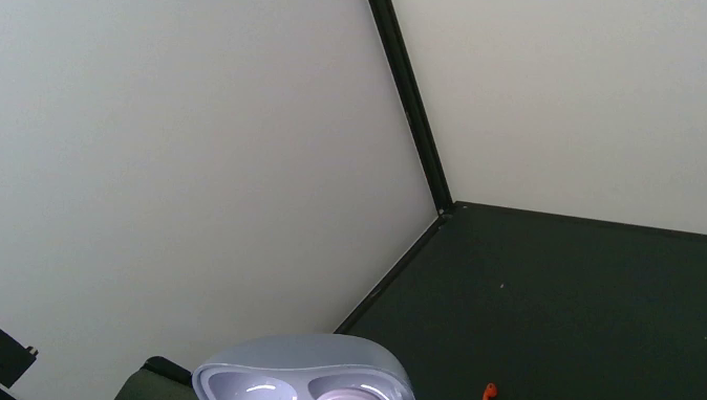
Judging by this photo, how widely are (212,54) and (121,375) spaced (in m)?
0.438

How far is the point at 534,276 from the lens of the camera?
712 mm

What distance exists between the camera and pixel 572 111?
70.0cm

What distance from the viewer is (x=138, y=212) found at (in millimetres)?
588

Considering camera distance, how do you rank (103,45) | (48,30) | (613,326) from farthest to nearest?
(613,326) → (103,45) → (48,30)

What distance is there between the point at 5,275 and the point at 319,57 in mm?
514

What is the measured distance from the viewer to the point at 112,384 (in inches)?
23.30

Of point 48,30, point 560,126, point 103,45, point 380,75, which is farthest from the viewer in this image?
point 380,75

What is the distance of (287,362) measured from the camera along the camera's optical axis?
11.9 centimetres

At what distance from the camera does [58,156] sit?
0.521 m

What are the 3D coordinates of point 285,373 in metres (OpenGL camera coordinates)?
(-0.017, -0.044, -0.118)

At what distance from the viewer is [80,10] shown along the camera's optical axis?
1.697 feet

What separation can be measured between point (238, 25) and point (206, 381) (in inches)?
24.24

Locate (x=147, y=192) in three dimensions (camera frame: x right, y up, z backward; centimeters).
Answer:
(-26.2, 1.0, -59.1)

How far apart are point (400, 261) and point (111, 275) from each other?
519 millimetres

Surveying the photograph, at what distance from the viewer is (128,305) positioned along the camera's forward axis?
592 mm

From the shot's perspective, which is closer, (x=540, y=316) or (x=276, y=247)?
(x=540, y=316)

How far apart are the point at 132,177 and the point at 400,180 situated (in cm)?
51.3

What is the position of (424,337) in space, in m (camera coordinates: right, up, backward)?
(0.109, -0.210, -0.691)

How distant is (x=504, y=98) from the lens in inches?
30.28

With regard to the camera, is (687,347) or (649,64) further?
(649,64)

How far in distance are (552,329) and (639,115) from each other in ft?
1.095

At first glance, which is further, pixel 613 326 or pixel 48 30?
pixel 613 326
